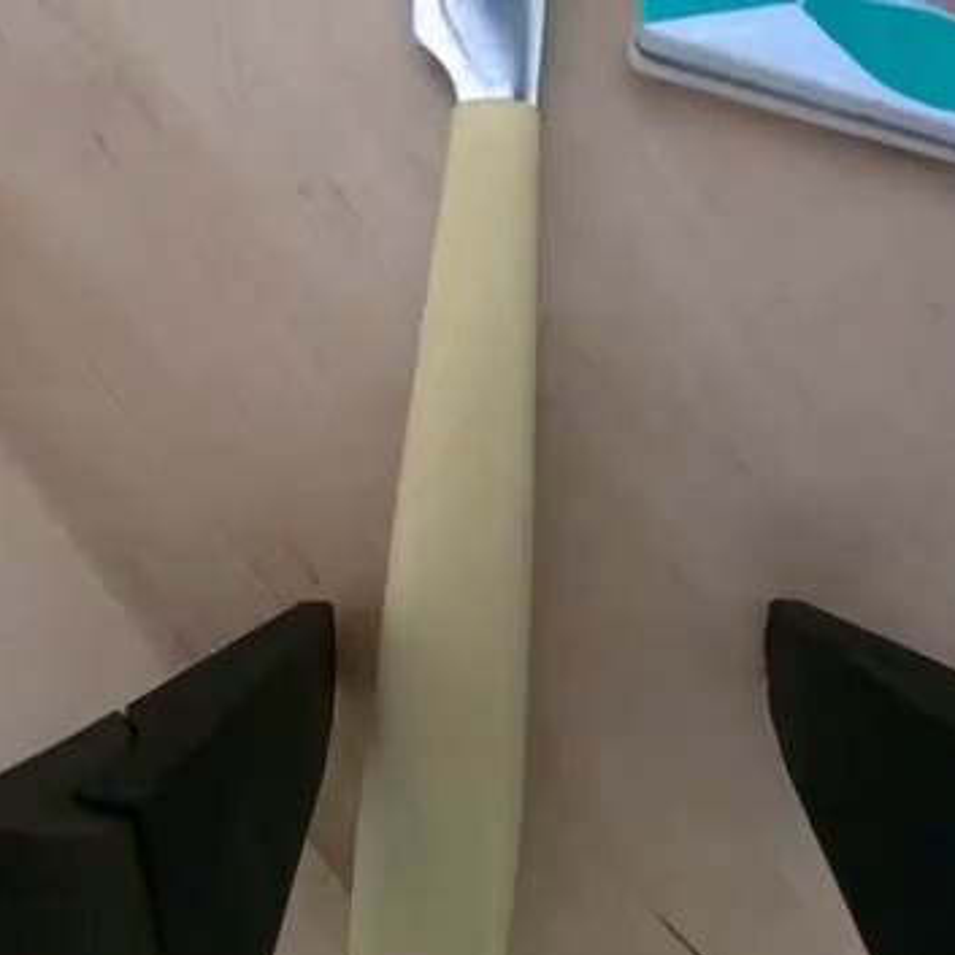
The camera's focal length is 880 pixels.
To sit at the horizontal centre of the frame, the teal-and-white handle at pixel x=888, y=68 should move left.
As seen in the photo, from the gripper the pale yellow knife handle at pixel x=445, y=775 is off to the left.
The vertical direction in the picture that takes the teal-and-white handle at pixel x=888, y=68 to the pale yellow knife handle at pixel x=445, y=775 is down.
